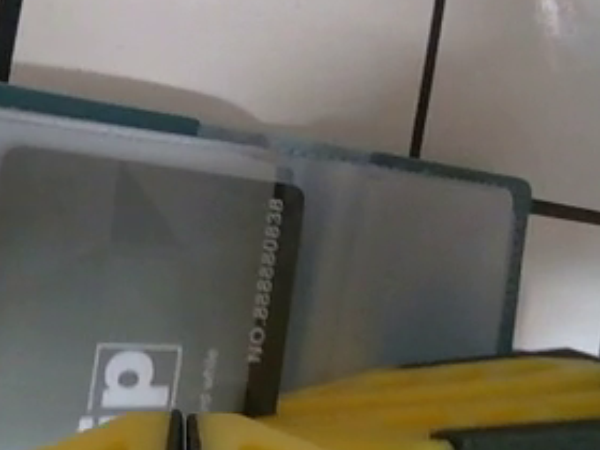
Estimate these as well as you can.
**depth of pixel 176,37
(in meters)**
0.141 meters

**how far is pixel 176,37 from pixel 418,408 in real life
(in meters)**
0.072 meters

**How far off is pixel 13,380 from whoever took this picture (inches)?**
4.7 inches

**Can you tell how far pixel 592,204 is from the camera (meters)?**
0.249 meters

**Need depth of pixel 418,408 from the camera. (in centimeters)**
13.9 centimeters

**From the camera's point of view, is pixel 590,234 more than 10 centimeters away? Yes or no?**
yes

